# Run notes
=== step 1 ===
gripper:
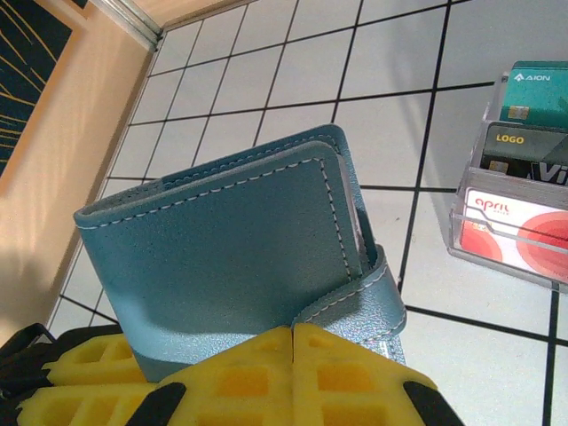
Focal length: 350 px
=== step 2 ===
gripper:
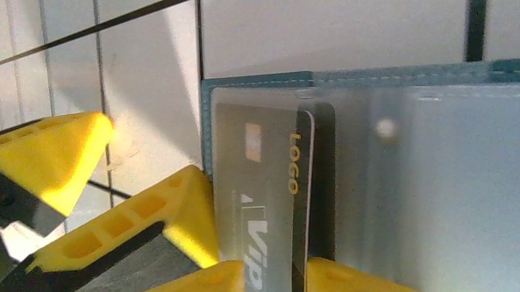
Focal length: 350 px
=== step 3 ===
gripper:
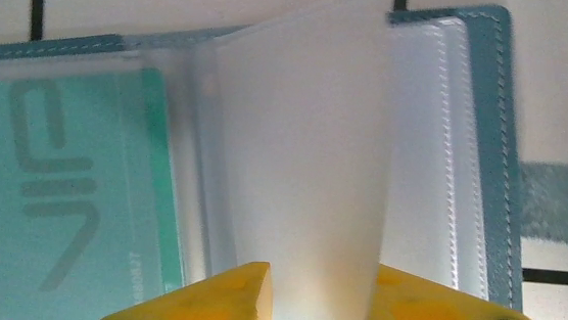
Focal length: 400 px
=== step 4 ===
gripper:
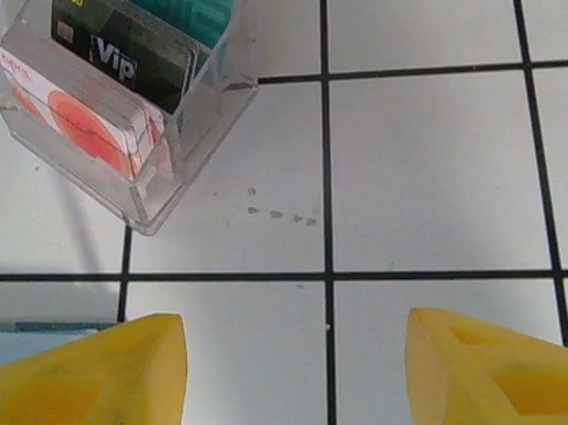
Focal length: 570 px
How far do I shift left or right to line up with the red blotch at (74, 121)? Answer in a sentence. The lateral move that lines the hand up with the red blotch at (74, 121) is 99 millimetres to the left.
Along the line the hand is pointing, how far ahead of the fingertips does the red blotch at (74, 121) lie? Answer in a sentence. Looking down the gripper's axis, the fingertips are behind the red blotch at (74, 121) by 171 millimetres.
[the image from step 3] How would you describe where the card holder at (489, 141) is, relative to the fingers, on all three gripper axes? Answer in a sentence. The end effector reaches the card holder at (489, 141) with its fingertips after moving 50 millimetres to the right, 22 millimetres up and 29 millimetres forward.
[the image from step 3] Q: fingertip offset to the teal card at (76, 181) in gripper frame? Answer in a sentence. The arm brings its fingertips to the teal card at (76, 181) by translating the gripper 61 millimetres to the left, 14 millimetres up and 21 millimetres forward.
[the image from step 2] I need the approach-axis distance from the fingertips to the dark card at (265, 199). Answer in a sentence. In the gripper's forward direction, the gap from the tips to the dark card at (265, 199) measures 17 millimetres.
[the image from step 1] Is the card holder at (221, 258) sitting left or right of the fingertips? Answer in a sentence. The side of the gripper that the card holder at (221, 258) is on is the left.
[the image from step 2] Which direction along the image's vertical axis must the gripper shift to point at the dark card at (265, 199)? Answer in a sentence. To point straight at the dark card at (265, 199), the robot's hand shifts in its camera picture up.
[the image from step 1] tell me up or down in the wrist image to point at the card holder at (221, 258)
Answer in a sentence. For pointing at the card holder at (221, 258), the required shift in the wrist image is up.
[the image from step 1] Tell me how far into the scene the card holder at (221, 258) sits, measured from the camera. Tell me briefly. The card holder at (221, 258) sits 84 millimetres from the camera.
